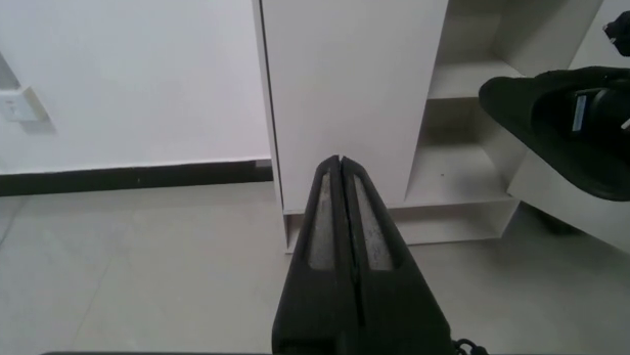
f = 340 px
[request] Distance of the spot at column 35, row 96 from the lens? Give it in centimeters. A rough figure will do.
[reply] Approximately 55 cm
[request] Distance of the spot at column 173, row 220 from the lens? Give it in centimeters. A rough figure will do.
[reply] Approximately 62 cm
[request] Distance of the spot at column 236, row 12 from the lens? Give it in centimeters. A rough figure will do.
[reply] Approximately 50 cm
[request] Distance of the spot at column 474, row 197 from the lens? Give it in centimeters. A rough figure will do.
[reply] Approximately 53 cm
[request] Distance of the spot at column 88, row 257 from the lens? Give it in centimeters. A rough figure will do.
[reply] Approximately 56 cm
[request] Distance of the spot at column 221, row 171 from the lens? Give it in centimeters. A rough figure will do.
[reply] Approximately 67 cm
